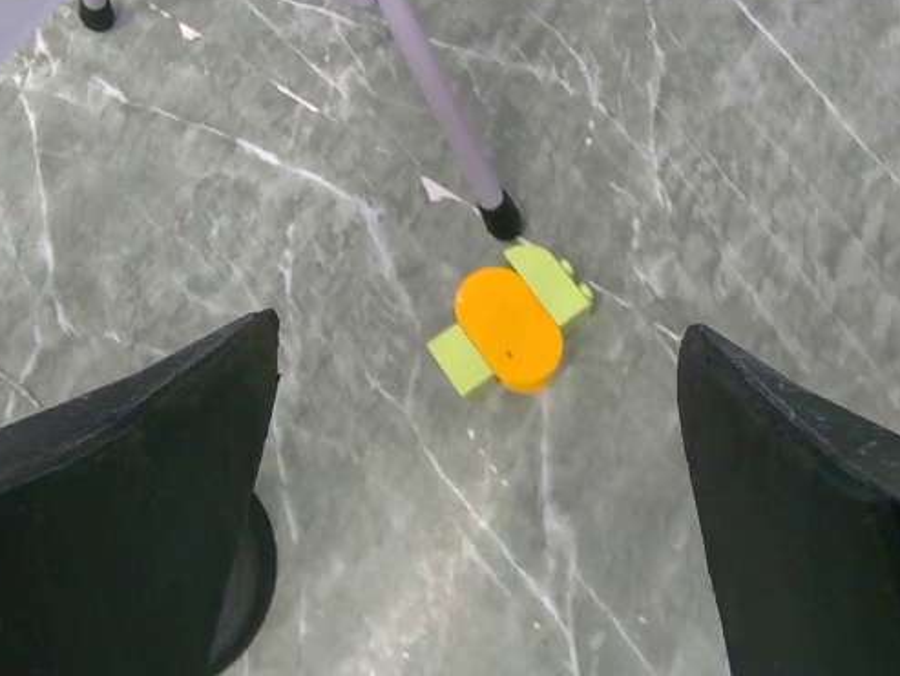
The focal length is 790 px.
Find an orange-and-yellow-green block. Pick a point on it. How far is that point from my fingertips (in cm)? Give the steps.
Where the fingertips would meet: pixel (476, 335), depth ≈ 14.9 cm
Orange-and-yellow-green block: pixel (524, 302), depth ≈ 39.0 cm
Forward = object depth - fingertip depth = 39.0 - 14.9 = 24.1 cm
Right of the fingertips ≈ 1.4 cm
Down from the fingertips ≈ 1.2 cm
Total distance = √(forward² + right² + down²) = √(24.1² + 1.4² + 1.2²) = 24.2 cm
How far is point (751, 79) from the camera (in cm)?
45.3
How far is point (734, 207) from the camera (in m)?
0.430
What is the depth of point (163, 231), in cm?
45.4
